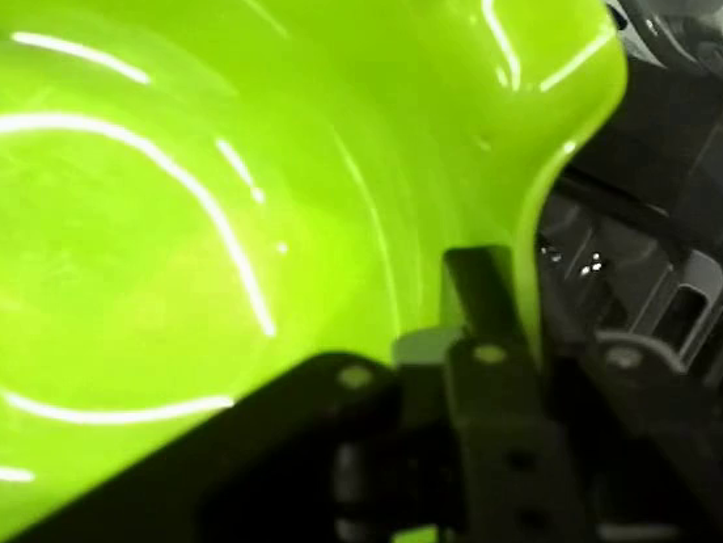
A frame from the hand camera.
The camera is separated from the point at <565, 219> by 18.9 inches.
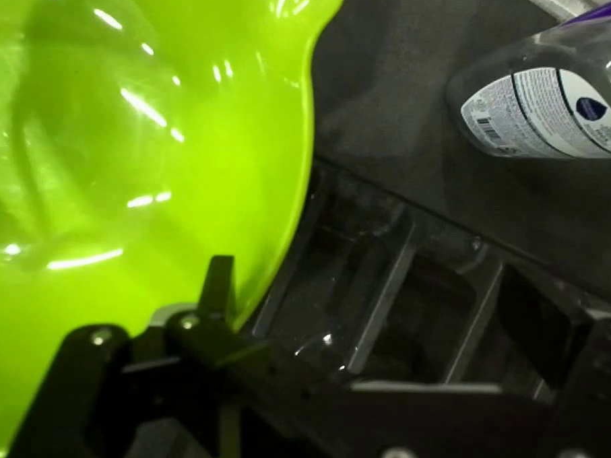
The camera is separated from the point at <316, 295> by 12.6 inches.
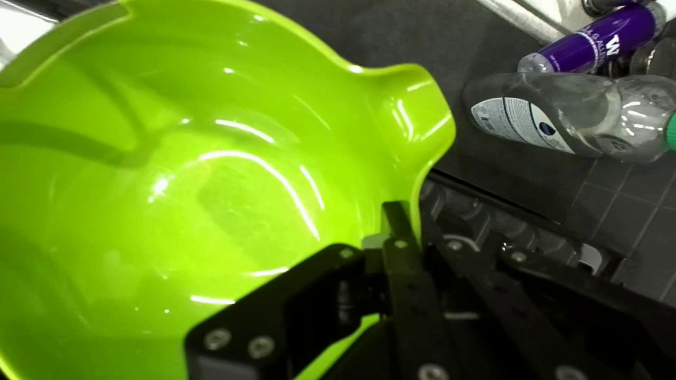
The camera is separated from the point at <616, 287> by 4.2 inches.
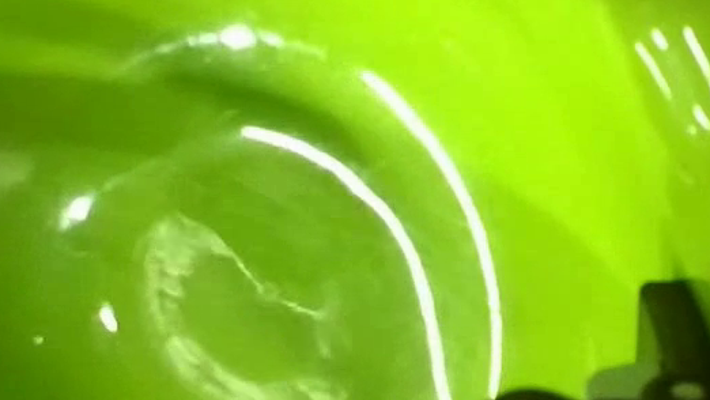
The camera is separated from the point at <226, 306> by 8.5 inches.
